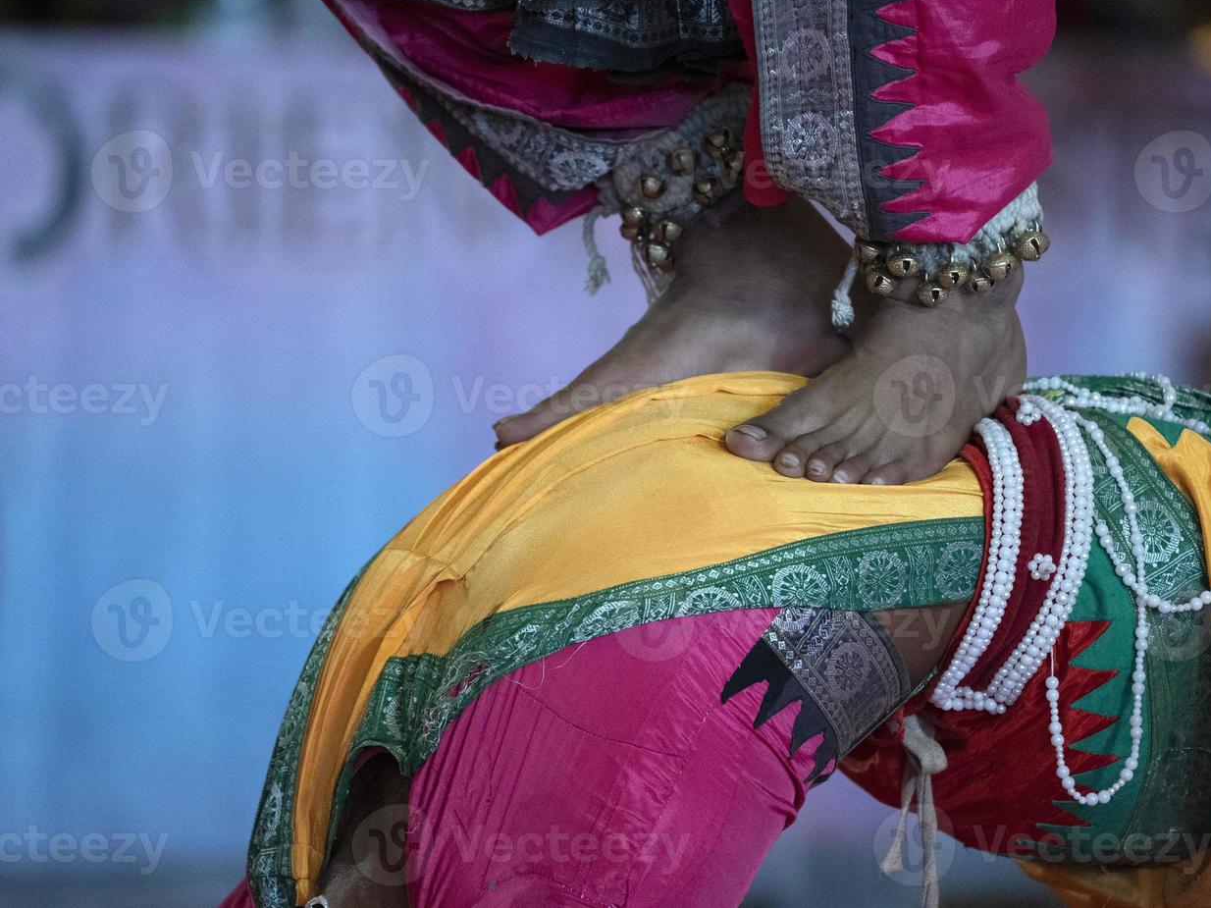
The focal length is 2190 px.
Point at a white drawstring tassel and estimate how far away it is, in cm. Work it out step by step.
Pixel: (593, 253)
Endpoints: (590, 209), (596, 290)
Size in the image = sqrt((596 - 590)**2 + (290 - 209)**2) = 81 px
Actual size ~ 4.8 cm
Depth = focal length * actual size / size in the image = 2190 * 4.8 / 81 = 129.8 cm
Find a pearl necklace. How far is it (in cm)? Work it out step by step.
Pixel: (1074, 560)
Endpoints: (1065, 790), (1134, 375)
Size in the image = sqrt((1134 - 1065)**2 + (790 - 375)**2) = 421 px
Actual size ~ 19.7 cm
Depth = focal length * actual size / size in the image = 2190 * 19.7 / 421 = 102.5 cm
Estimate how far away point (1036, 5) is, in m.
1.020
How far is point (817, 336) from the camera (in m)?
1.143
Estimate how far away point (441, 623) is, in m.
0.993
